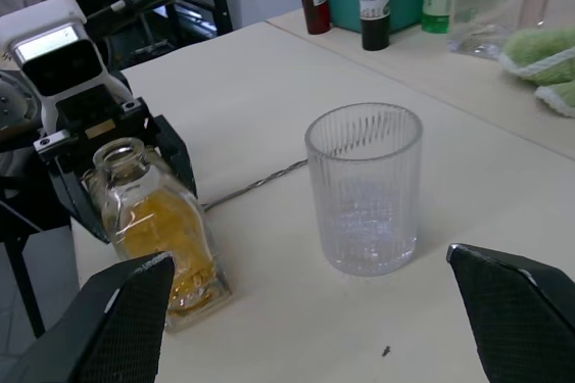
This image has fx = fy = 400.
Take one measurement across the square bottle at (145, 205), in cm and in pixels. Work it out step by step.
Physical span ≈ 12.2 cm
Opposite edges: (111, 142), (204, 311)
Span in the image = √((204 − 111)² + (311 − 142)²) = 193 px
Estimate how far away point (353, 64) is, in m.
0.524
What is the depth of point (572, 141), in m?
0.332
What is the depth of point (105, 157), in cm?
21.8
